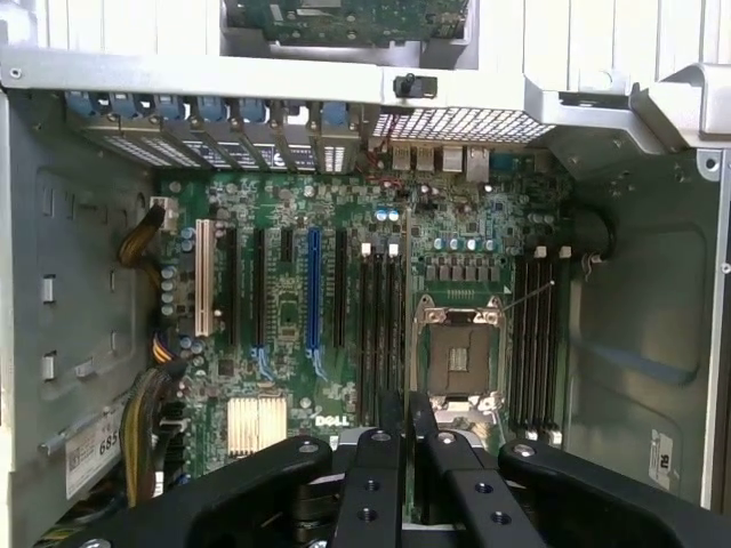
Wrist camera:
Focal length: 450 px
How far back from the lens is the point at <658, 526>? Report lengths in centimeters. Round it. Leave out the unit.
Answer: 8
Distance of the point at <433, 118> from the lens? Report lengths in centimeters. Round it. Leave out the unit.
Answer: 22
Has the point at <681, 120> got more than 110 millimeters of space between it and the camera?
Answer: Yep.
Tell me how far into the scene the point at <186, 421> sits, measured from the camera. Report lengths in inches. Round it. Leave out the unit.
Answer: 14
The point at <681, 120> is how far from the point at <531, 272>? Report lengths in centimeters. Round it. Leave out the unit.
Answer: 17
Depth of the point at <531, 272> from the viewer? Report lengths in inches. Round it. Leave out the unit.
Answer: 14
